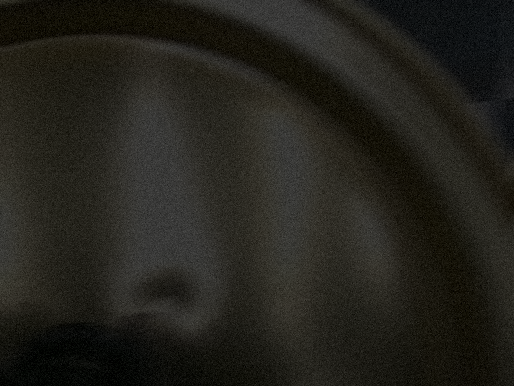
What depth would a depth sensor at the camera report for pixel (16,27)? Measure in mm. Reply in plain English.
The distance between the lens and pixel (16,27) is 150 millimetres.
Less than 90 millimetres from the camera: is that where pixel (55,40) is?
No.
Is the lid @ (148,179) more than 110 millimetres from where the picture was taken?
Yes.
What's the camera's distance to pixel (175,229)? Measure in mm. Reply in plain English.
Pixel (175,229) lies at roughly 152 millimetres from the camera.
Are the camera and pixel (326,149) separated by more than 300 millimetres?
No.
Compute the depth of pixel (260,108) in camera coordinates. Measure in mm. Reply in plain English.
The z-distance from the camera to pixel (260,108) is 156 millimetres.
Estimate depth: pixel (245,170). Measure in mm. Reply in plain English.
The depth at pixel (245,170) is 155 millimetres.
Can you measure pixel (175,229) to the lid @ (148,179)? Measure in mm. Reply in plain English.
A straight line from pixel (175,229) to the lid @ (148,179) would be 12 millimetres long.
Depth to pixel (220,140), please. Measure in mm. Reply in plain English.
Pixel (220,140) is at a depth of 155 millimetres.
